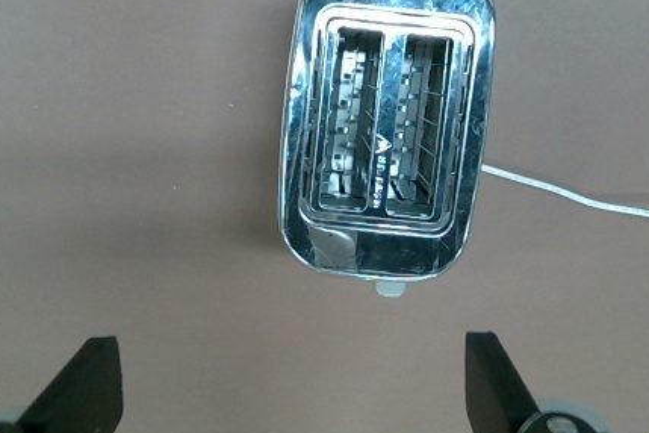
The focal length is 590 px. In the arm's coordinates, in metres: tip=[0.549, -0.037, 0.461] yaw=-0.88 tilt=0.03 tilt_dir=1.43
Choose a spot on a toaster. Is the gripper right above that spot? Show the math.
Toaster: pixel (386, 129)
Where the gripper would land: (323, 172)
Gap right in the picture ≈ 0.049 m
Gap up in the picture ≈ 0.034 m
Picture right, in the arm's axes = (cos(yaw), sin(yaw)) = (cos(-0.88), sin(-0.88)) = (0.637, -0.771)
Picture up, in the arm's axes = (-sin(yaw), cos(yaw)) = (0.771, 0.637)
Move = gap right × picture right + gap up × picture up = 0.049 × (0.637, -0.771) + 0.034 × (0.771, 0.637) = (0.057, -0.016) m
New position = tip + move = (0.549, -0.037) + (0.057, -0.016) = (0.606, -0.053) m
Length of the move = √(0.057² + (-0.016)²) = 0.059 m
Lined up (within 0.02 m)? 0.059 ≥ 0.02, so no
